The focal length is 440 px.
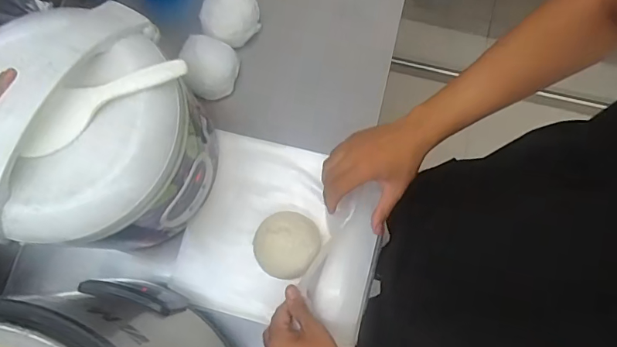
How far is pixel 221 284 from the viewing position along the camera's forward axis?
2.042 ft

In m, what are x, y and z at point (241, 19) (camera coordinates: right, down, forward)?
(-0.098, -0.226, 0.647)

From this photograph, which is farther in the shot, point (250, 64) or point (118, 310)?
point (250, 64)

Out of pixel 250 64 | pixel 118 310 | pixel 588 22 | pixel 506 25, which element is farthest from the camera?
pixel 506 25

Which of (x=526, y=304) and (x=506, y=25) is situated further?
(x=506, y=25)

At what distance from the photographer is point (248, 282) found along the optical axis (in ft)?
2.058

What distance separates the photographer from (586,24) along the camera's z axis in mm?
410

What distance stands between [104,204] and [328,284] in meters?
0.312

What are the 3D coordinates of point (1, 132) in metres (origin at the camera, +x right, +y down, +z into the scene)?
(-0.277, -0.037, 0.398)

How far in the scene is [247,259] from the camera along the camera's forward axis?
636 millimetres

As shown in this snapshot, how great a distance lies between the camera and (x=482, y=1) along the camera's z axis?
1.437m

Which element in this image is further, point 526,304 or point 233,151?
point 233,151

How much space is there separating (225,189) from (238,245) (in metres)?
0.084

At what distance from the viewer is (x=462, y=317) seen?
0.512 metres

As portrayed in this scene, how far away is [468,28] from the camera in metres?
1.538

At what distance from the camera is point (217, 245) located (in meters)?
0.634

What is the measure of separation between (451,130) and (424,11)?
1.114 m

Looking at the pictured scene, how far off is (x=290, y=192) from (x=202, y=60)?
0.755 feet

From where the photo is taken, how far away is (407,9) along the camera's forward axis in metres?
1.510

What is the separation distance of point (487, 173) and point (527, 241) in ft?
0.344

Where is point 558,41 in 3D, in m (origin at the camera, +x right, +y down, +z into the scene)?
(0.244, -0.128, 0.428)

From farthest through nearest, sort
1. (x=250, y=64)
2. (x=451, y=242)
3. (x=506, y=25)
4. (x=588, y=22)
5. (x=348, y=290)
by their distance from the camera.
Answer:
(x=506, y=25) > (x=250, y=64) > (x=348, y=290) > (x=451, y=242) > (x=588, y=22)

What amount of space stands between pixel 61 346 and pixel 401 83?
1.376m
